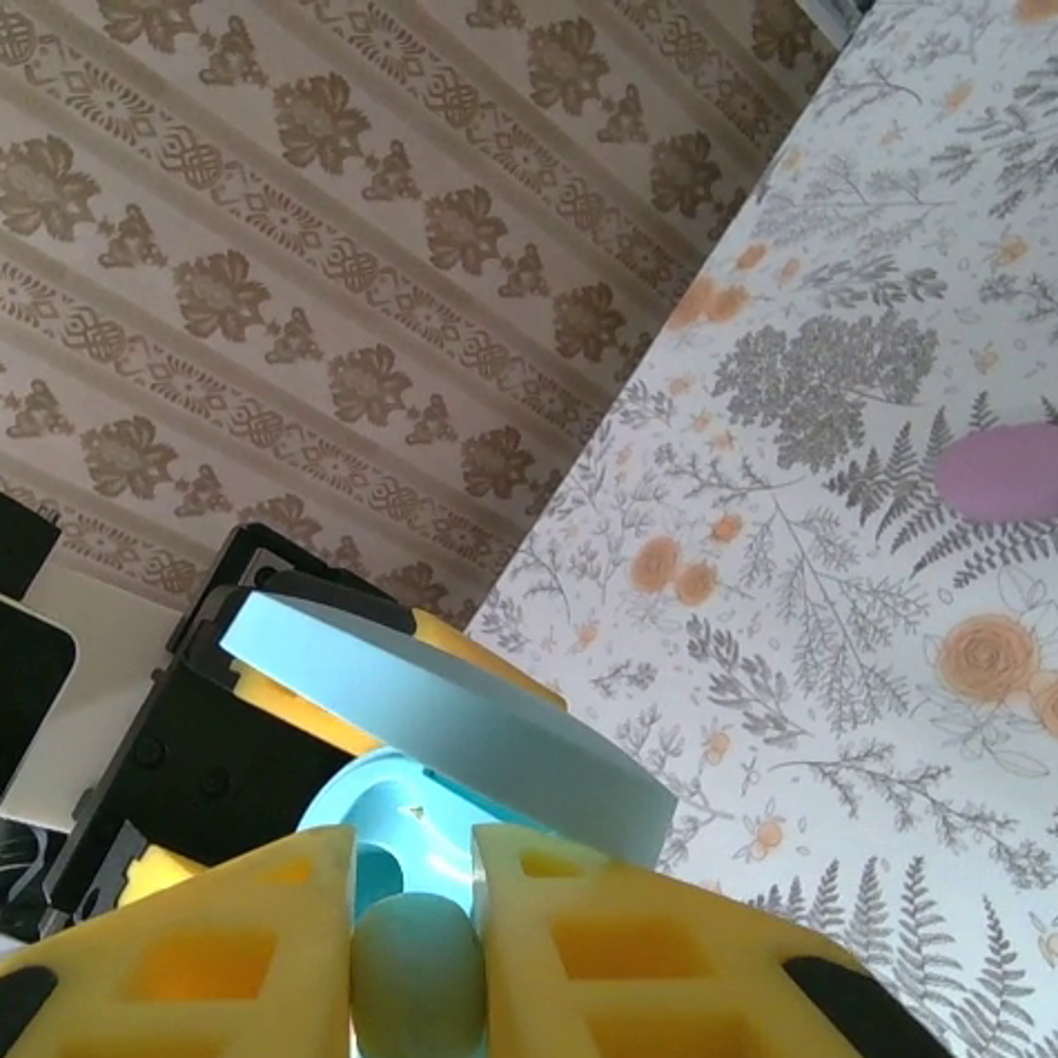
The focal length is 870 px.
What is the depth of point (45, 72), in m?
0.557
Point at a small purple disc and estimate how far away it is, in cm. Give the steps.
Location: (1030, 468)
Edges: (1012, 427), (1018, 520)
Size in pixels = √((1018 − 1012)² + (520 − 427)²) = 93 px
Physical size ≈ 4.3 cm
Depth = focal length × physical size / size in pixels = 870 × 4.3 / 93 = 40.2 cm
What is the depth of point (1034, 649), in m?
0.366
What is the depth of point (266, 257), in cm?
64.2
